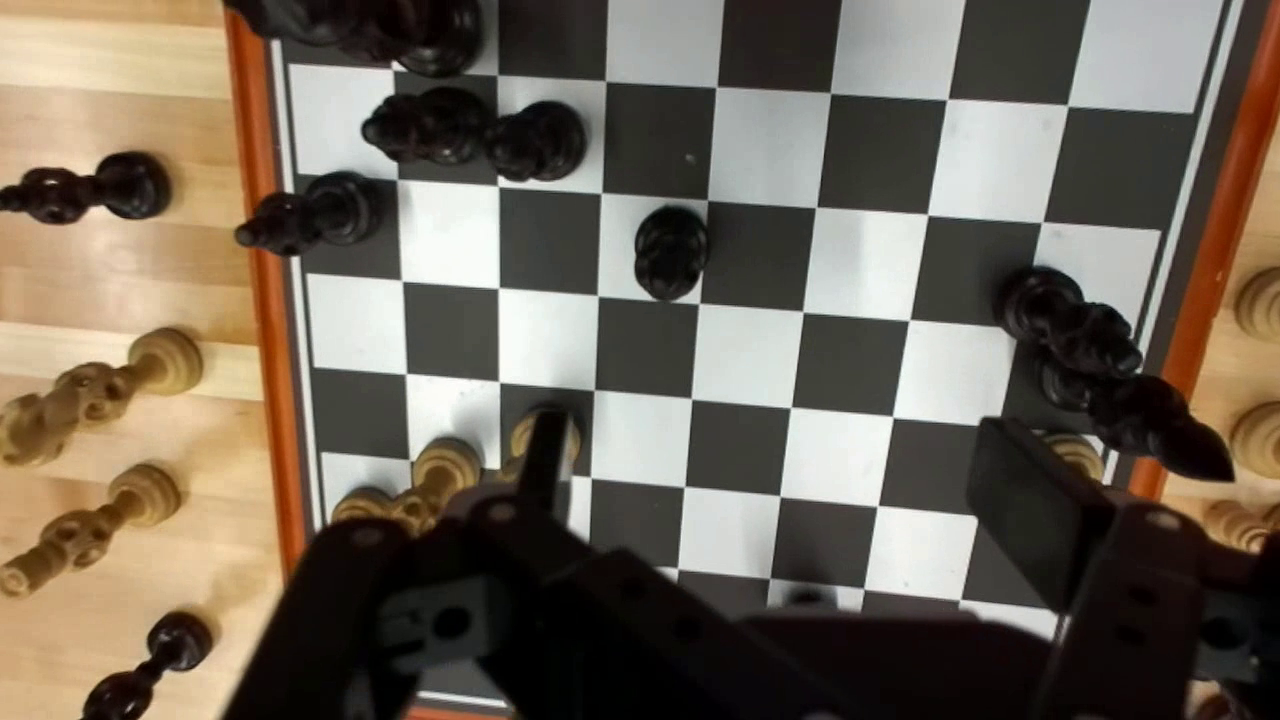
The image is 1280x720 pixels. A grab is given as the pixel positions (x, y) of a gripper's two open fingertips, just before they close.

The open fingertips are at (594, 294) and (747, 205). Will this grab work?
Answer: Yes

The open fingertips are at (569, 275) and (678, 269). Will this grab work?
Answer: No

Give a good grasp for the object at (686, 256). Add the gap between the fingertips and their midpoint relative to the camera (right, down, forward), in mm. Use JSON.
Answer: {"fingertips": [[613, 234], [730, 278]], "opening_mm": 44, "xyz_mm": [10, -36, 256]}

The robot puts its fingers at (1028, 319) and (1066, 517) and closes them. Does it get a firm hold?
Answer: No

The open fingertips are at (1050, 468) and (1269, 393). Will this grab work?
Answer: Yes

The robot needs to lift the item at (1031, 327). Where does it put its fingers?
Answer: [[1124, 293], [1156, 497]]

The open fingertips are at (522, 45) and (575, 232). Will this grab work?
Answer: Yes

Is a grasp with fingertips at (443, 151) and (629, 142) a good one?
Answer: No

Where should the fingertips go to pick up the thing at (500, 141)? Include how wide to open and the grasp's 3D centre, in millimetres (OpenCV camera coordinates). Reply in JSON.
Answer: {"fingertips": [[478, 151], [593, 134]], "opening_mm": 40, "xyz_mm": [-36, -74, 247]}

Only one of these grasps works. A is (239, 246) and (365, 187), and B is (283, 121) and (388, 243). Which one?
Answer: A

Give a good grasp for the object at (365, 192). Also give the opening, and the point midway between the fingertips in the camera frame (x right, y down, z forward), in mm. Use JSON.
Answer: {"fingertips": [[290, 298], [317, 139]], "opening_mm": 57, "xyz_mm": [-116, -48, 251]}

